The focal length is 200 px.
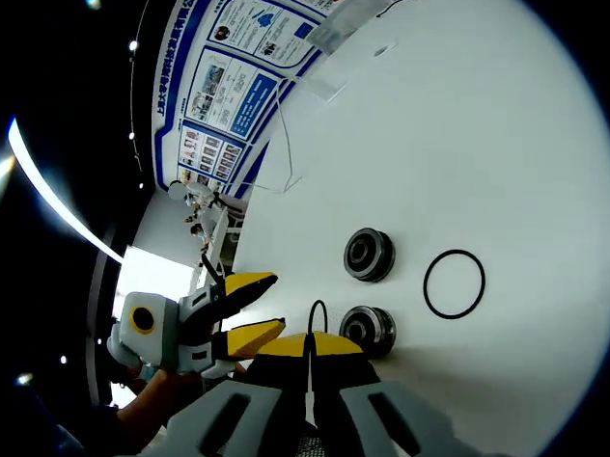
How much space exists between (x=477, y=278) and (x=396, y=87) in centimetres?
25.9

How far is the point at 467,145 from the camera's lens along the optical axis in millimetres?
109

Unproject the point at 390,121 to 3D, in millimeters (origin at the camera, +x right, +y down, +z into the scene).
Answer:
(99, -127, 202)

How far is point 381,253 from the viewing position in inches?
5.41

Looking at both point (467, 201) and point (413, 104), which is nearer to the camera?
point (467, 201)

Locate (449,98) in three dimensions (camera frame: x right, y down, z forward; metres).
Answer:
(0.138, -0.129, 0.131)

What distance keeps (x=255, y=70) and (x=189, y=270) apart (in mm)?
3849

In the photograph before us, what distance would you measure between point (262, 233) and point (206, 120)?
104.14 inches

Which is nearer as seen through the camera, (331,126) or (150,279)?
(331,126)

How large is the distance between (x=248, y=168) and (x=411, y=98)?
3.26 metres

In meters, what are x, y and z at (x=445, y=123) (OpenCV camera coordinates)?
(0.123, -0.095, 0.132)

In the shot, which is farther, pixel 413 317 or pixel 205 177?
pixel 205 177

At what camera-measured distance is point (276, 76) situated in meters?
1.75

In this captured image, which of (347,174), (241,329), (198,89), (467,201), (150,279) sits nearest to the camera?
(467,201)

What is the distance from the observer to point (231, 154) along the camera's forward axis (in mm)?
2889

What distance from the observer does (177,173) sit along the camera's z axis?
10.760 feet

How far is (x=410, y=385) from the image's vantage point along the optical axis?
0.09 meters

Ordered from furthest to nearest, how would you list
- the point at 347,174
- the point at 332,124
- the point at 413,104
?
the point at 332,124
the point at 347,174
the point at 413,104

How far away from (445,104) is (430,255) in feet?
0.49

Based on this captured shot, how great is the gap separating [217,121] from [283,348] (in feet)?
9.62

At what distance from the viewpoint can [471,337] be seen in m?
0.07

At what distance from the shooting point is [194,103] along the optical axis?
6.555 feet

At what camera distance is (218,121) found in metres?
2.32
